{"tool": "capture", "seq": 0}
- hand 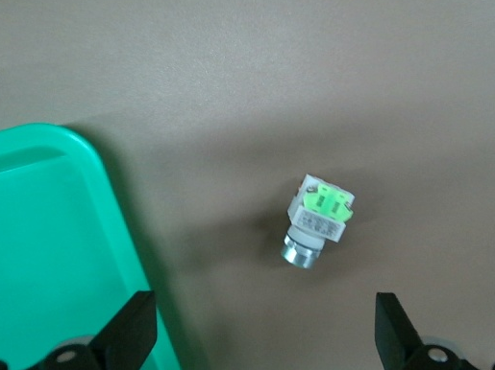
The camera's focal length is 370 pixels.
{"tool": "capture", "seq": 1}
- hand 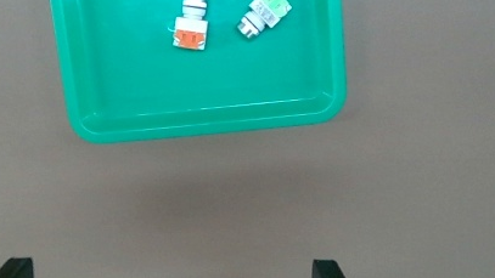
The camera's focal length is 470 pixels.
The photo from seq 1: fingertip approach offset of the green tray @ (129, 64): 0.426 meters
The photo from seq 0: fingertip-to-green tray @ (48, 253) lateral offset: 0.168 meters to the left
